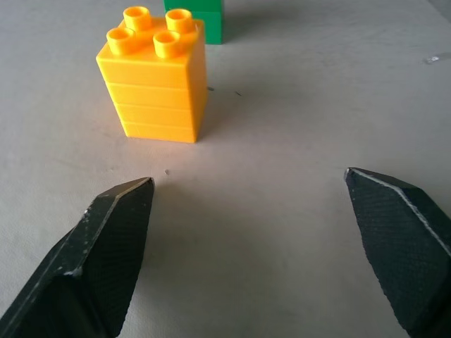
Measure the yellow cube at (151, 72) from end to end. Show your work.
Actual size ≈ 4.8 cm
Endpoints: (148, 138), (154, 17)
Size in pixels = √((154 − 148)² + (138 − 17)²) = 121 px
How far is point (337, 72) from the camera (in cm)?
14.9
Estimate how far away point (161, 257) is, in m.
0.090
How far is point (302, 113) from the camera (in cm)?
12.8
